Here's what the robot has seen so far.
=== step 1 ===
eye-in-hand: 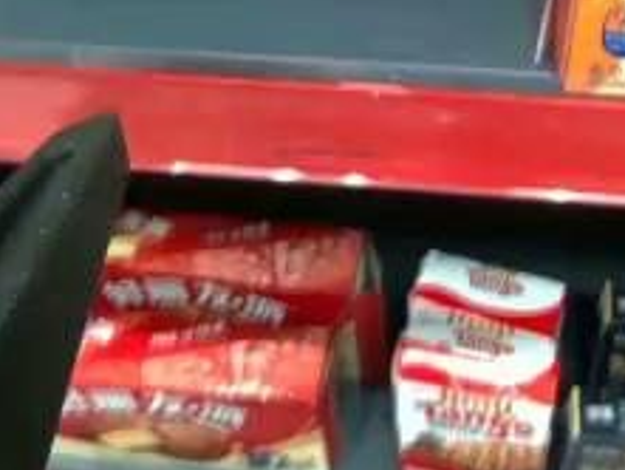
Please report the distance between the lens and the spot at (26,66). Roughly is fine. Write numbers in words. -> Three hundred sixty-five millimetres
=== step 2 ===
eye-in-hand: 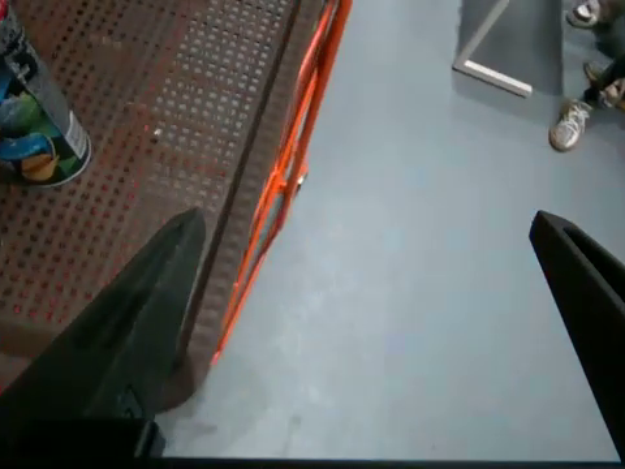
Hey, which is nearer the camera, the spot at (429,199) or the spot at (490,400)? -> The spot at (490,400)
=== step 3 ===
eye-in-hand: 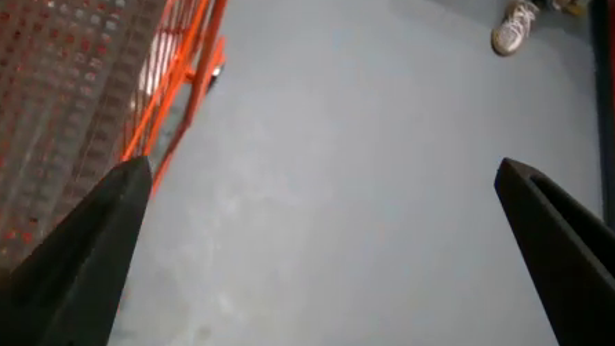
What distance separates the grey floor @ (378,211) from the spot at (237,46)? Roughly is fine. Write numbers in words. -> Five hundred sixty-seven millimetres
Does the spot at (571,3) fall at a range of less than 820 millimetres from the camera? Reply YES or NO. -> NO
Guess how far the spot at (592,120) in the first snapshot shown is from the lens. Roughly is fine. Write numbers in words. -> Three hundred fourteen millimetres
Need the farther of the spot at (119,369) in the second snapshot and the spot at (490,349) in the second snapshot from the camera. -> The spot at (490,349) in the second snapshot
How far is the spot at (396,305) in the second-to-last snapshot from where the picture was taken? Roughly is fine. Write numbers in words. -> One thousand one hundred thirty-eight millimetres
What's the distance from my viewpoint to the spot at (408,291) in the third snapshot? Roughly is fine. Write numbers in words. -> One thousand one hundred seventy millimetres
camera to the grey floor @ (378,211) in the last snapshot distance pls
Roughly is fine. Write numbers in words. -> One thousand one hundred ninety-five millimetres
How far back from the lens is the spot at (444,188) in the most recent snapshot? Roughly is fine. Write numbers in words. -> One thousand two hundred ninety millimetres
